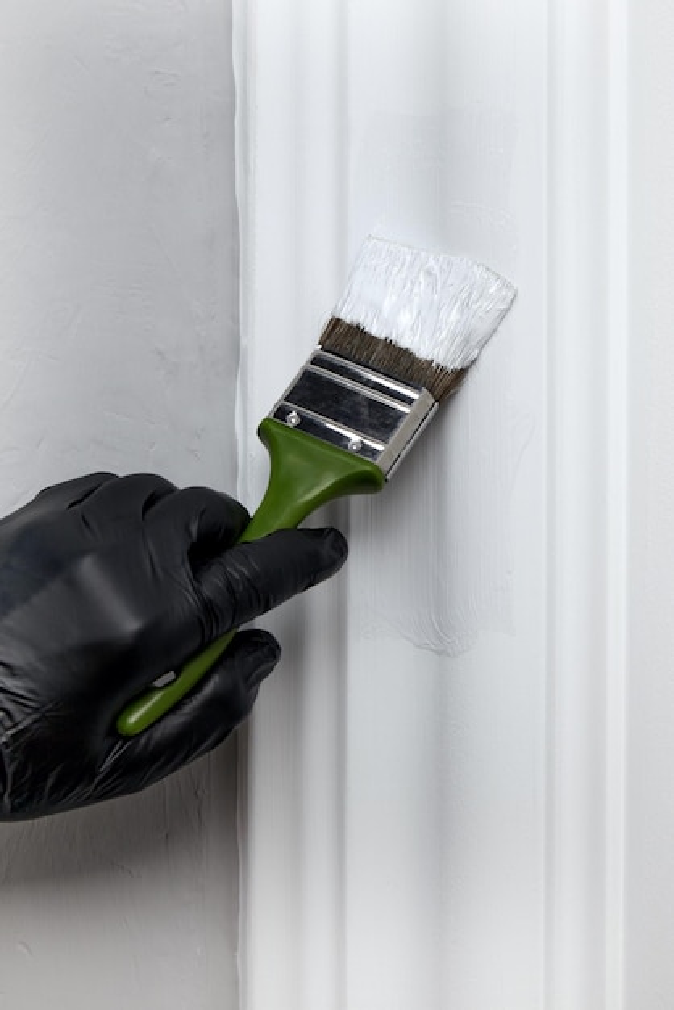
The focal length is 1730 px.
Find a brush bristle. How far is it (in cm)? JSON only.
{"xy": [418, 313], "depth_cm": 60.1}
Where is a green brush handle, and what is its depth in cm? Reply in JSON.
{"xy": [279, 509], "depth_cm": 60.3}
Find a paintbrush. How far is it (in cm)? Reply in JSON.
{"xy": [360, 397], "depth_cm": 59.6}
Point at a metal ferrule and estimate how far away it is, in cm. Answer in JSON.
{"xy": [355, 409], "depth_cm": 59.6}
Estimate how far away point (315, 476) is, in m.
0.597
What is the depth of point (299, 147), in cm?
62.9
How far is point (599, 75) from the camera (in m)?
0.581
